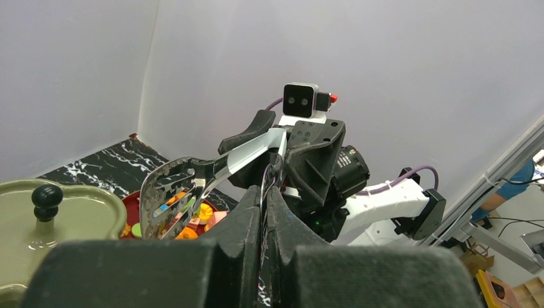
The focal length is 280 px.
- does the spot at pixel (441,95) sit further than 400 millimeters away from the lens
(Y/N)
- Y.
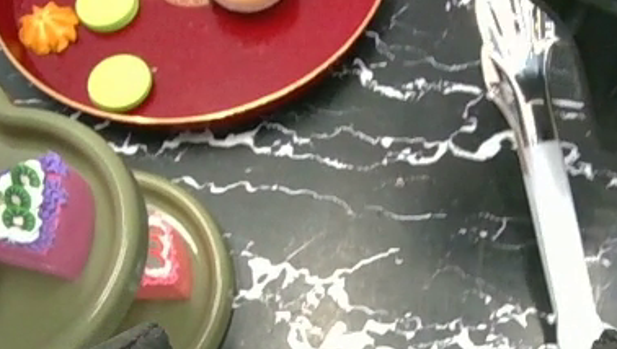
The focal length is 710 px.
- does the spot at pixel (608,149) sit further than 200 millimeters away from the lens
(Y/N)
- Y.
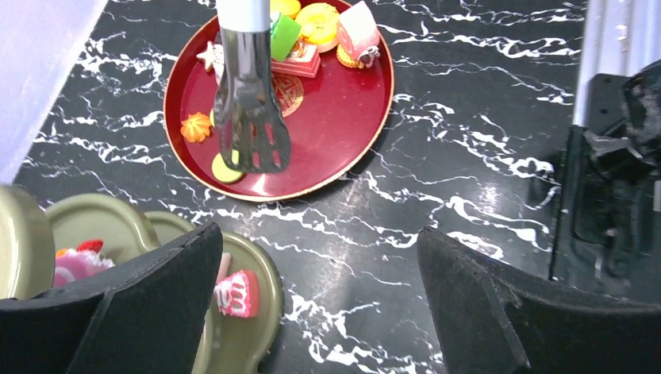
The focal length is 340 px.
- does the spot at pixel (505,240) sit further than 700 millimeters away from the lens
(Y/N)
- N.
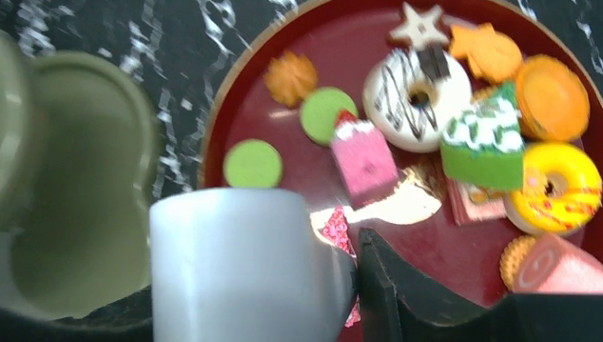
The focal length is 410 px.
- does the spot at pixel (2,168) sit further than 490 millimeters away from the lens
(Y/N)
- N.
